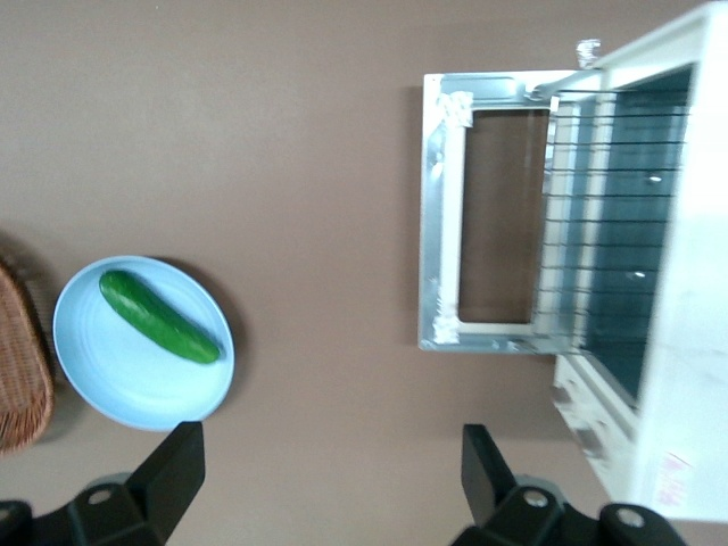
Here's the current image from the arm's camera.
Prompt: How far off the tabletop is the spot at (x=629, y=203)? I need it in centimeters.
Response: 5.7

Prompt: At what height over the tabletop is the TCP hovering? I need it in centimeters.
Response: 36.1

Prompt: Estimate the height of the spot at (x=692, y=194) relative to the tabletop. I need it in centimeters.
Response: 21.2

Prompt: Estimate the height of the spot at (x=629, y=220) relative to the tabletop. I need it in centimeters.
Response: 5.6

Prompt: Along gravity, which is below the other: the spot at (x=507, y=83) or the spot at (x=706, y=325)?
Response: spot at (x=507, y=83)

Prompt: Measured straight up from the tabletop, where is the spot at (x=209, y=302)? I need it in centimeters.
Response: 1.7

